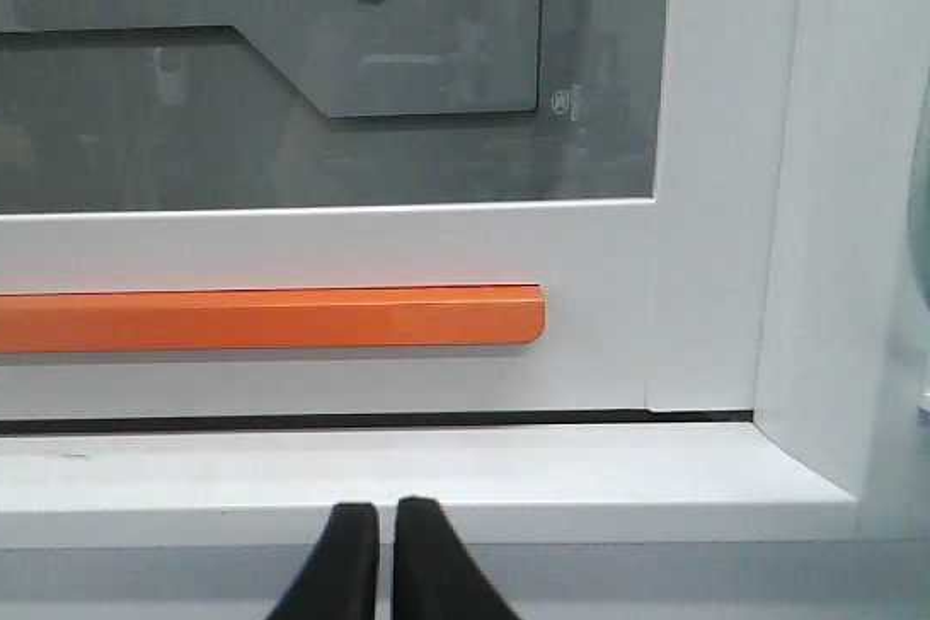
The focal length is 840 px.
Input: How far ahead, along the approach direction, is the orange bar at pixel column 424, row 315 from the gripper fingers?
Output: The approach depth from the fingertips to the orange bar at pixel column 424, row 315 is about 268 millimetres.
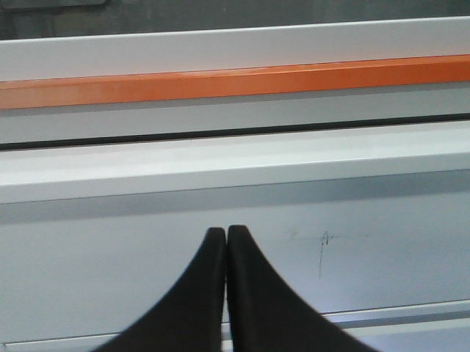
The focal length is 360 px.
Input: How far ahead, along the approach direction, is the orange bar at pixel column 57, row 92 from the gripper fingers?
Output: The approach depth from the fingertips to the orange bar at pixel column 57, row 92 is about 228 millimetres.
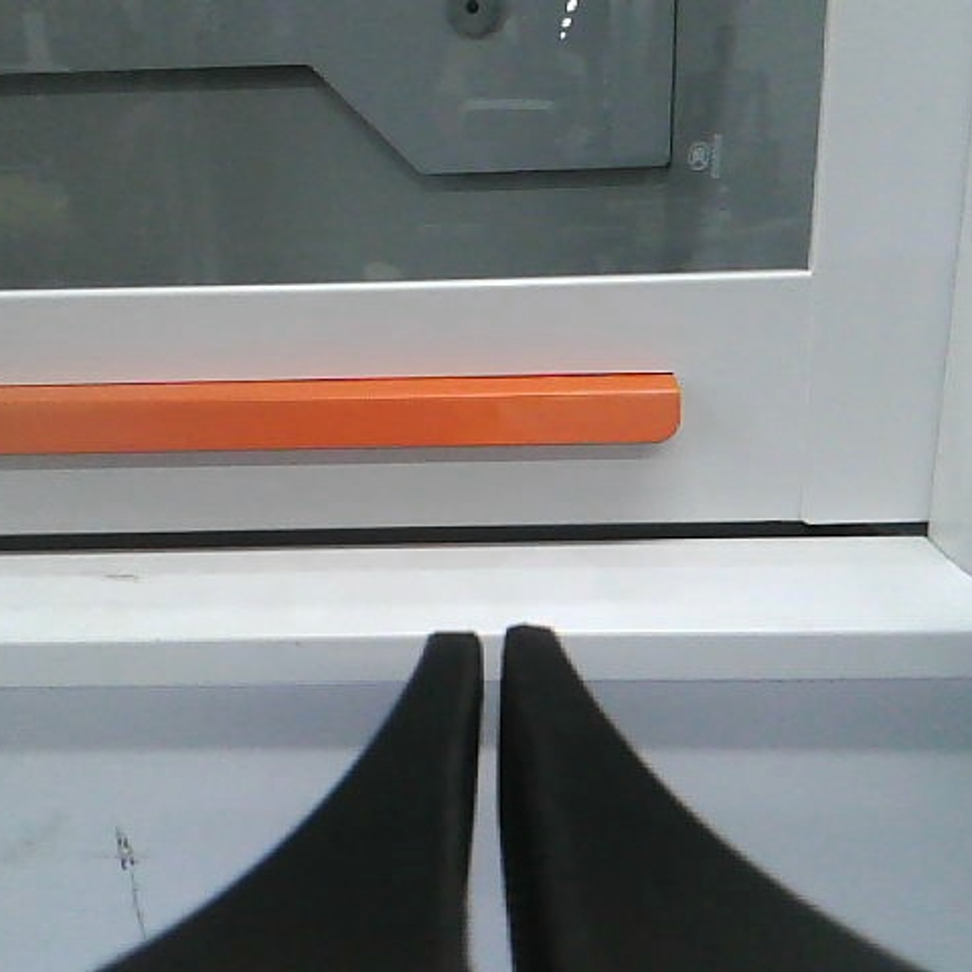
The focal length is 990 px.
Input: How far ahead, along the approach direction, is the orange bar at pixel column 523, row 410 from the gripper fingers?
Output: The approach depth from the fingertips to the orange bar at pixel column 523, row 410 is about 268 millimetres.
